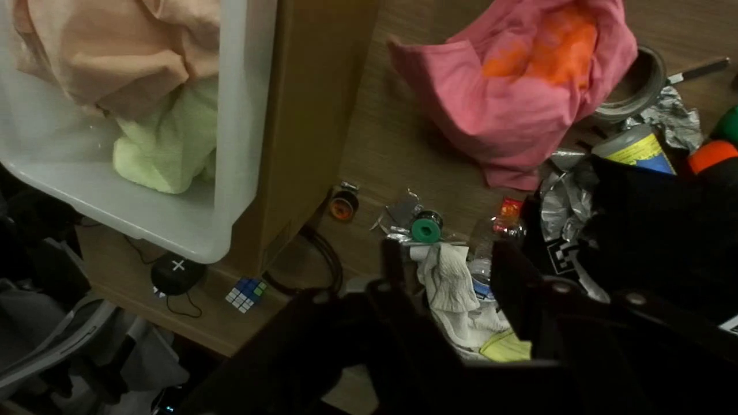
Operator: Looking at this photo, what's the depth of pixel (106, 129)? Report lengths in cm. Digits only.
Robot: 48.8
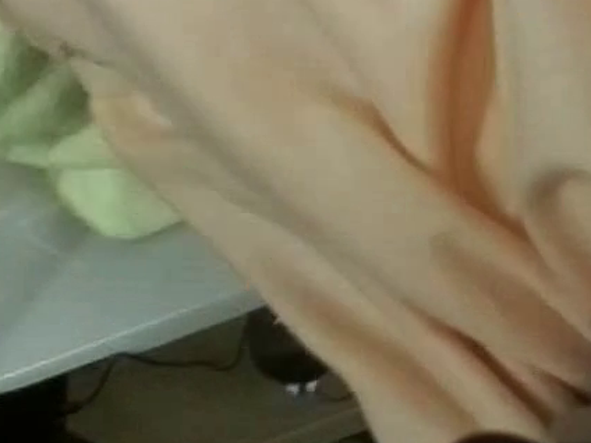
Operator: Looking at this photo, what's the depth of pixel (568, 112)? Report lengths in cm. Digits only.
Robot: 12.6
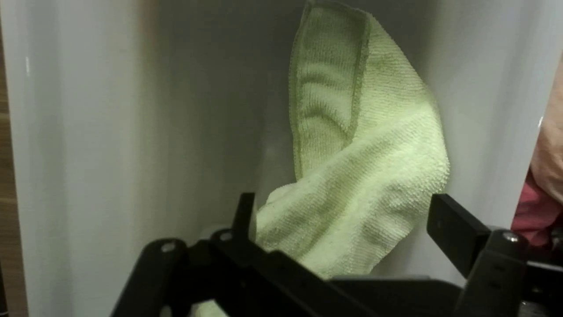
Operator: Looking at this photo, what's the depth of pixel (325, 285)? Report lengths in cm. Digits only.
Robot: 8.5
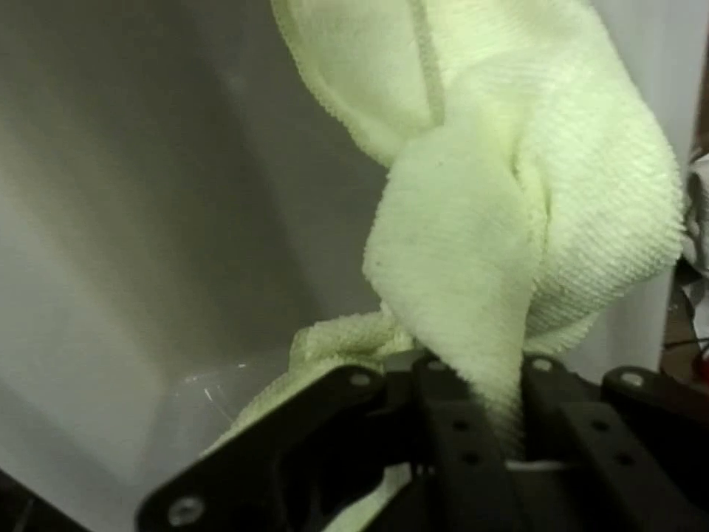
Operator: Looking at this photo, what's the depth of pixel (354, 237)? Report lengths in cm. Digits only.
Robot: 27.7
